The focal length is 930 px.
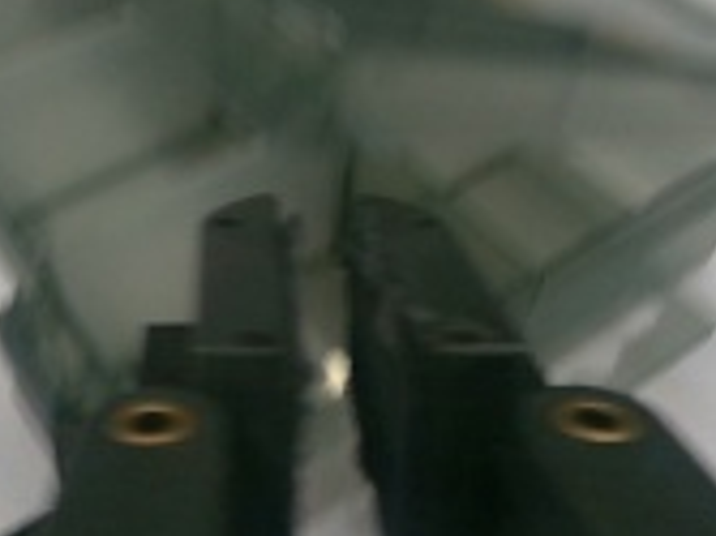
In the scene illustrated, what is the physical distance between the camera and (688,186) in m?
0.161

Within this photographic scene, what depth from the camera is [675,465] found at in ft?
0.227

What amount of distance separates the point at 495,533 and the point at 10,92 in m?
0.134

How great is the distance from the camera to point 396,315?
0.083 metres

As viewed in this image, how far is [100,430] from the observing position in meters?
0.069

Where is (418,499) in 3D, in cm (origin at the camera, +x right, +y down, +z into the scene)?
(0.5, 1.9, 7.9)

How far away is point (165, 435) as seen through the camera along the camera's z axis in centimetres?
7.0

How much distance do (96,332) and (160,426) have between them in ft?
0.168

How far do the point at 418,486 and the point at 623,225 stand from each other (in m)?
0.088

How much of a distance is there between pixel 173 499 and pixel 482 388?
0.090ft

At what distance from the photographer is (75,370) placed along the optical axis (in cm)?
12.3

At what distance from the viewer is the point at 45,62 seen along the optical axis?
0.578ft

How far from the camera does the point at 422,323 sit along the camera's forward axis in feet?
0.263

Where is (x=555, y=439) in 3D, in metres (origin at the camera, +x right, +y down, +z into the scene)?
(0.014, 0.012, 0.071)

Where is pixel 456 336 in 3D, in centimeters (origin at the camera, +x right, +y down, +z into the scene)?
(0.8, 0.6, 7.9)

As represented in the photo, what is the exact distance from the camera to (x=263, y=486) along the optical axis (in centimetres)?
7.8
